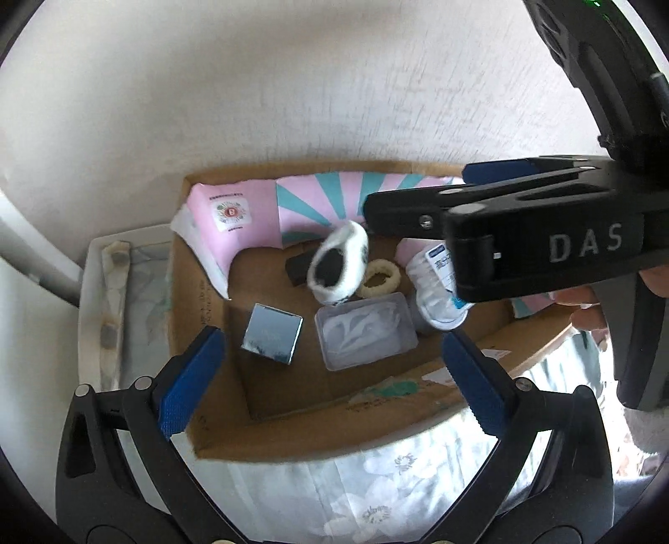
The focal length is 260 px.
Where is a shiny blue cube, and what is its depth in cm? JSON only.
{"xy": [272, 333], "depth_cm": 18.8}
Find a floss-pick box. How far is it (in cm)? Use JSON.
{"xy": [435, 293], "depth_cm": 16.3}
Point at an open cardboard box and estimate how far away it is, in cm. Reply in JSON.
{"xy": [209, 293], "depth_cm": 16.7}
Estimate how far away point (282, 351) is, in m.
0.183
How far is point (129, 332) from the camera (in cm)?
16.6
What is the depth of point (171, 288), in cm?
11.8
